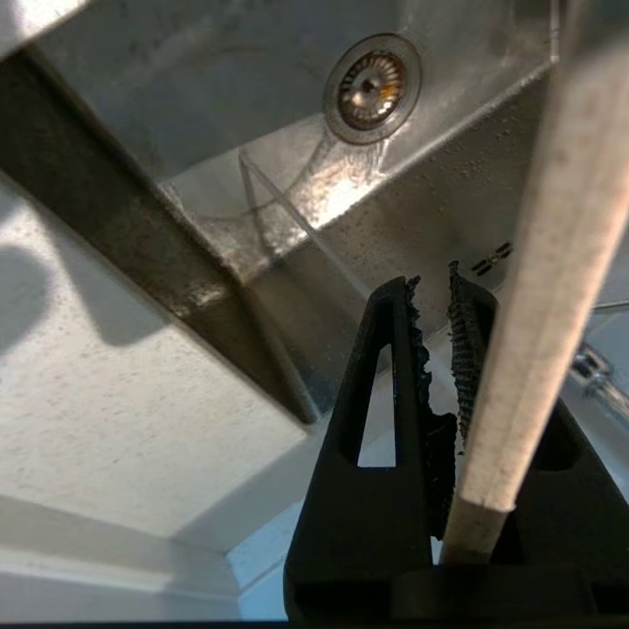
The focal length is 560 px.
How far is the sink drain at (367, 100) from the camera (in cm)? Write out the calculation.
Actual span: about 11.3 cm
Edges: (347, 141), (399, 36)
Span in pixels = sqrt((399 - 347)^2 + (141 - 36)^2) = 117 px
Depth = focal length * actual span / span in pixels = 560 * 11.3 / 117 = 54.1 cm
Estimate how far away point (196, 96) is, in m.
0.461
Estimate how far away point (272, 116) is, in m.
0.516
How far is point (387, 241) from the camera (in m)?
0.616
